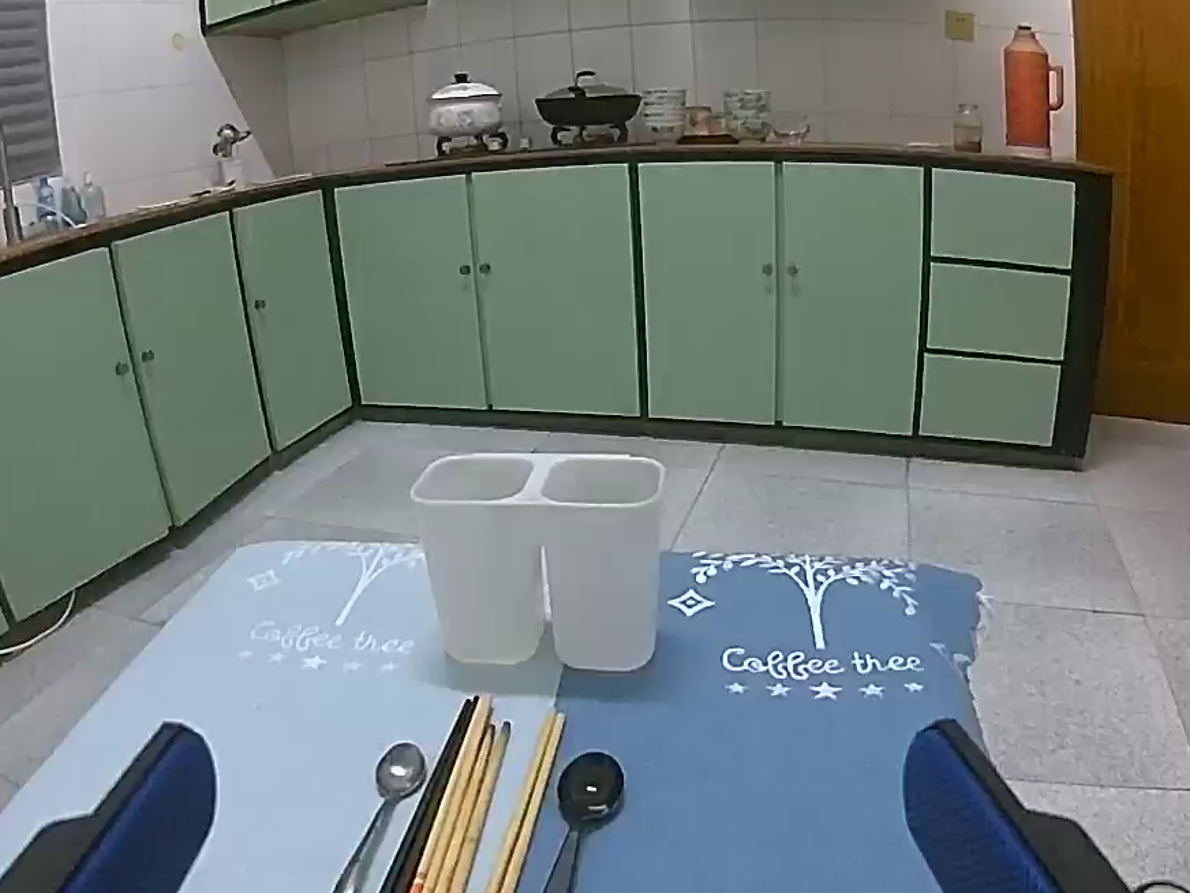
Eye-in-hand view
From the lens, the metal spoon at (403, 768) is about 45.3 cm away.
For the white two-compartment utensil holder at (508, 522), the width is 14.2 cm.
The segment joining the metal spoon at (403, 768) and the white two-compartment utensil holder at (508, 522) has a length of 15.6 cm.
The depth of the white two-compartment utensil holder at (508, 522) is 49.5 cm.
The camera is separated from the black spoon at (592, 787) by 42.5 cm.
